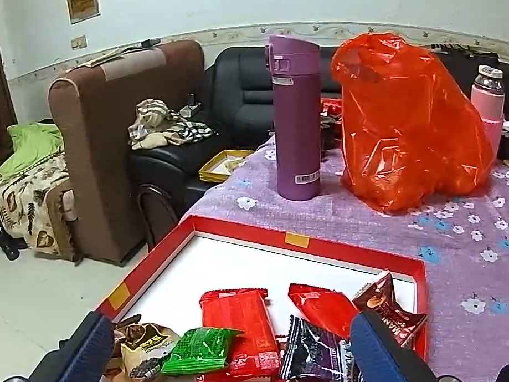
Using only one horizontal arrow key, which one, left or right, walks a crosshair from the green packet located at (201,349) onto the purple flask?
Right.
Switching sharp focus from the purple flask to the green packet located at (201,349), should the focus distance move farther or nearer?
Nearer.
Suppose the red plastic bag located at (412,125) moved straight down the image without any sideways drift. Would it end up in the left half of the frame?
No.
If some code reports x(the dark packet located at (312,360)) < x(the pink bottle located at (488,102)) for this photo, which way across the image, left or right, does its x-axis run?
Right.
If you cut the photo vertically between the pink bottle located at (488,102) and the purple flask, would the purple flask be on the left-hand piece?
Yes.
Would the lens need a shorter focus distance for the pink bottle located at (488,102) than for the dark packet located at (312,360)?
No.
